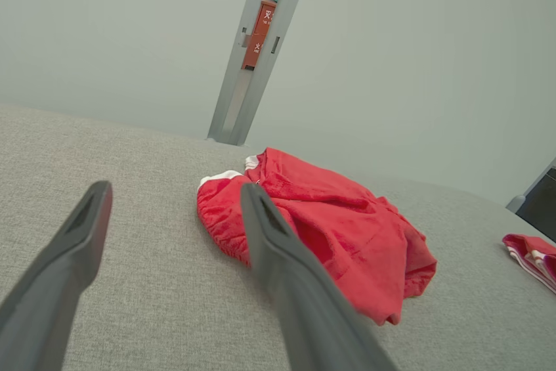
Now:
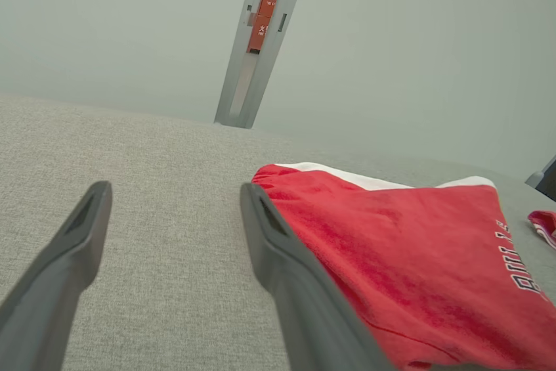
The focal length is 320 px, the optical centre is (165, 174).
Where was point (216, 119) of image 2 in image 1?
[209, 136]
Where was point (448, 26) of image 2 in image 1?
[433, 54]
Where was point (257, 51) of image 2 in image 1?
[252, 68]
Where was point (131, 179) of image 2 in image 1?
[125, 192]
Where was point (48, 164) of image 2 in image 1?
[45, 175]
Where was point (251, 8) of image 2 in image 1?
[245, 30]
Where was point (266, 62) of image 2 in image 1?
[259, 79]
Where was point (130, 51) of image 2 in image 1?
[128, 66]
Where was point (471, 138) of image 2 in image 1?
[455, 161]
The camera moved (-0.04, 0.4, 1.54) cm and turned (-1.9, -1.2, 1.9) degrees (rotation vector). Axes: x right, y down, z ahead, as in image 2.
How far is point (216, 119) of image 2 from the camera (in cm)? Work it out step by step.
In image 1: (209, 136)
Lens distortion: small
With the camera's turn undone = (209, 136) rotated by (1.9, 1.2, -1.9) degrees = (215, 123)
Shift in y = 123 - 119 = 4 px, too small to triangulate
Depth by eye ≈ 77.3 cm
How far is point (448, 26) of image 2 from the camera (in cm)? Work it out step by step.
In image 1: (433, 54)
Lens distortion: too large to triangulate
Depth by eye ≈ 65.5 cm
